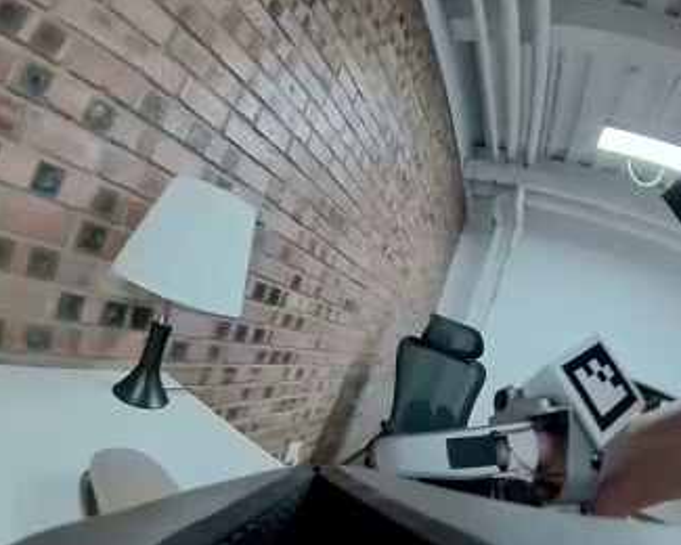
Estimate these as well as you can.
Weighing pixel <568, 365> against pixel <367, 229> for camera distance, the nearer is pixel <568, 365>.
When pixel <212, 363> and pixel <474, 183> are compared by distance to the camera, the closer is pixel <212, 363>.
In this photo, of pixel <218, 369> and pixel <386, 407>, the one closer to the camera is pixel <218, 369>.
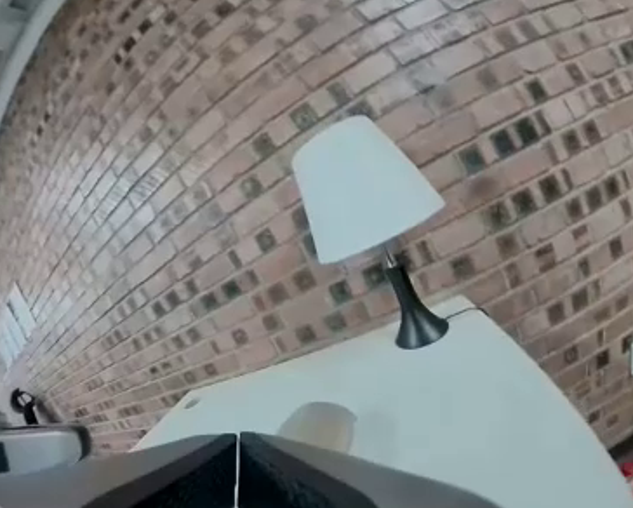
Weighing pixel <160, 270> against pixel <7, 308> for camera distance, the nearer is pixel <160, 270>.
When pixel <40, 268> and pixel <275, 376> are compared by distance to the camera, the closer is pixel <275, 376>.
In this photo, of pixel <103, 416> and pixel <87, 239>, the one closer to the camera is pixel <87, 239>.
